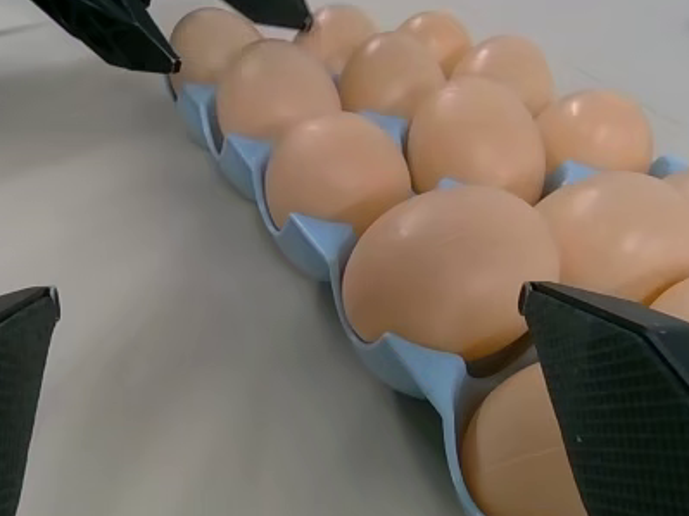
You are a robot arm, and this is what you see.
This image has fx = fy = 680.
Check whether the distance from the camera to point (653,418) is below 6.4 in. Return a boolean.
true
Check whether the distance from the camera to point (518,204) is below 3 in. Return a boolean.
false
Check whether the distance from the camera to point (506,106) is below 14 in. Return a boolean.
true
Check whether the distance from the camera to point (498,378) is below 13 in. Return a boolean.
true
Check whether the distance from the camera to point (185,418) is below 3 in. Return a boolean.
false
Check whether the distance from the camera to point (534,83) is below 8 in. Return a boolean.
false
